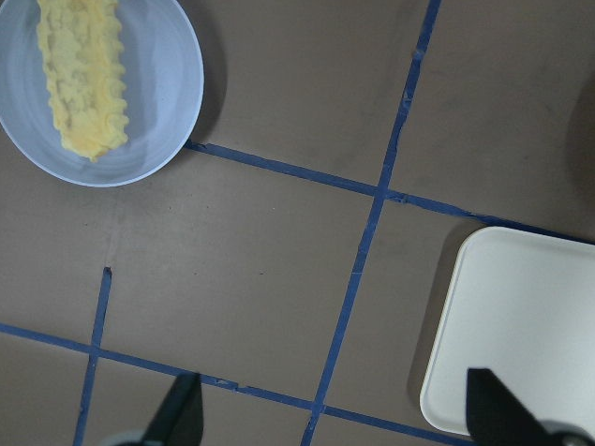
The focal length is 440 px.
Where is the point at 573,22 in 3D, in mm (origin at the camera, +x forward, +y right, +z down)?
(390, 250, -182)

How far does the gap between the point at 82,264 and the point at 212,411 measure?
207 millimetres

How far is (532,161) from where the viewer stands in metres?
0.412

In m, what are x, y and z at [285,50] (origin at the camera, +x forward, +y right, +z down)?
(0.404, -0.011, -0.160)

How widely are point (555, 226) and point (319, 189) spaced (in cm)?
23.2

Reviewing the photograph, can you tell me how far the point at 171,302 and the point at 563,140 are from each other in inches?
16.34

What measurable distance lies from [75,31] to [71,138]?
0.289 feet

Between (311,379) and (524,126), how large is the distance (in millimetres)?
326

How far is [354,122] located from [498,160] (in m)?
0.142

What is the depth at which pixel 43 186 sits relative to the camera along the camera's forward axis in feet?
1.429

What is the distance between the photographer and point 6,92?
1.317ft

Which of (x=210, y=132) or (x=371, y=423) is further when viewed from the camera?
(x=371, y=423)

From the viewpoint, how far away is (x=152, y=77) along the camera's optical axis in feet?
1.347

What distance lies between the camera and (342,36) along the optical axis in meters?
0.399

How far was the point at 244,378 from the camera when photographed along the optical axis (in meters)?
0.462

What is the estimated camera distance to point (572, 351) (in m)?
0.441

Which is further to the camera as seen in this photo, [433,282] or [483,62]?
[433,282]

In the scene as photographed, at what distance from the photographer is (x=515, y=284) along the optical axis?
0.431 meters

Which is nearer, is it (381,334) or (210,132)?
(210,132)

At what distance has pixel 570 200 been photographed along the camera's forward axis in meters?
0.417

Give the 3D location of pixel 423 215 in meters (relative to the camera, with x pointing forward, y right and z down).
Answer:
(0.425, 0.123, -0.007)
